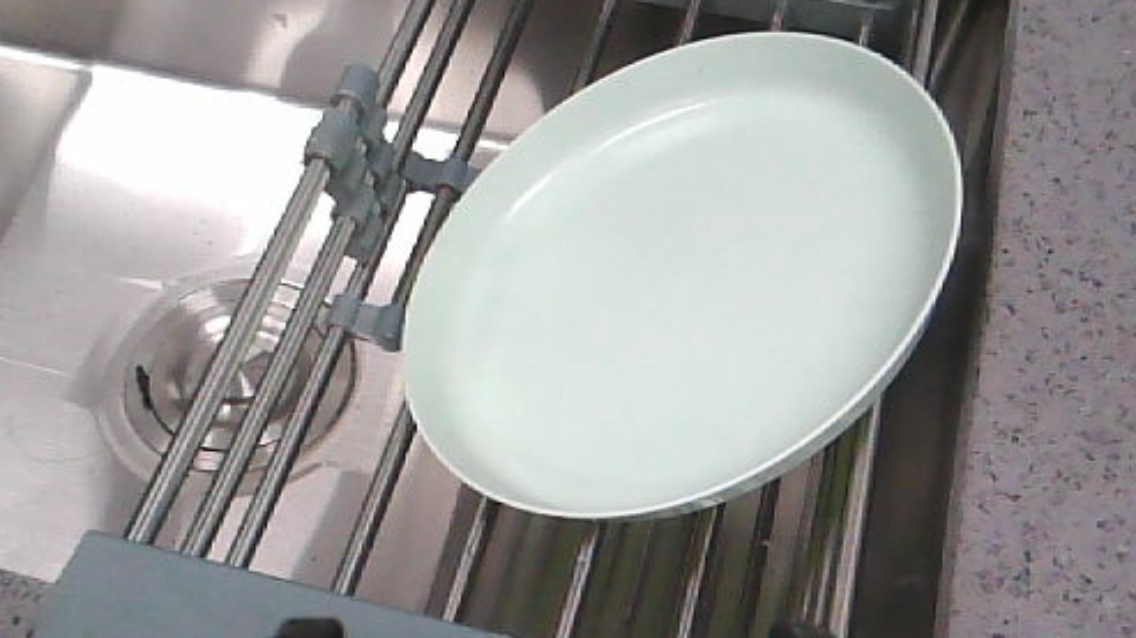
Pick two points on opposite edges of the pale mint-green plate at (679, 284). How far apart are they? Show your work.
True size ≈ 17.2 cm
Opposite edges: (443, 461), (929, 97)
Size in pixels = √((929 - 443)² + (461 - 97)²) = 607 px
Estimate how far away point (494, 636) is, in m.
0.233
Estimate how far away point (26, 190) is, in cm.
60.8
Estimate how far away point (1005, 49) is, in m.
0.357
